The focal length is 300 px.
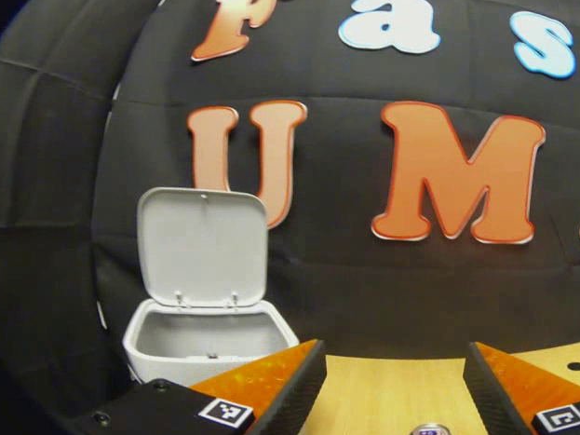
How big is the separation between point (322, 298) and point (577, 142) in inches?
30.05

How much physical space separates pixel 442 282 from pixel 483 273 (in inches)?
4.03

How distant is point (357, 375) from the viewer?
630 millimetres

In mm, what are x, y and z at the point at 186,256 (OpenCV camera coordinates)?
(-175, 72, 472)

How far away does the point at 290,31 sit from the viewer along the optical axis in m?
0.648

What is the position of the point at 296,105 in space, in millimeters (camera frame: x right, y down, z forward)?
(1, -274, 615)

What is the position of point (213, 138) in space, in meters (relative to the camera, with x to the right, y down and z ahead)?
(-0.204, -0.216, 0.717)

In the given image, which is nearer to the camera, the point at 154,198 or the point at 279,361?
the point at 279,361

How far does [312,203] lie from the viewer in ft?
2.093

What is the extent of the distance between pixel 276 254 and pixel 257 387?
571 mm

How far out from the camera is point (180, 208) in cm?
45.0

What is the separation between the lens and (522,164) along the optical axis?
49.8 cm

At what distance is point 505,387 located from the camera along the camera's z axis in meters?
0.076

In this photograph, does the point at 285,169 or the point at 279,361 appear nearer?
the point at 279,361

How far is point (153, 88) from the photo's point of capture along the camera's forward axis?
2.524ft

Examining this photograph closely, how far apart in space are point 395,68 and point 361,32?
0.152 m

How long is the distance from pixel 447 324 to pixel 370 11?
92.5 centimetres

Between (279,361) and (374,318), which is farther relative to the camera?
(374,318)

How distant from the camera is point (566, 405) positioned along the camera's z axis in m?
0.048

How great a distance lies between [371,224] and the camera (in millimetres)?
608

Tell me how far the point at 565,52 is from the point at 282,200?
87.2cm
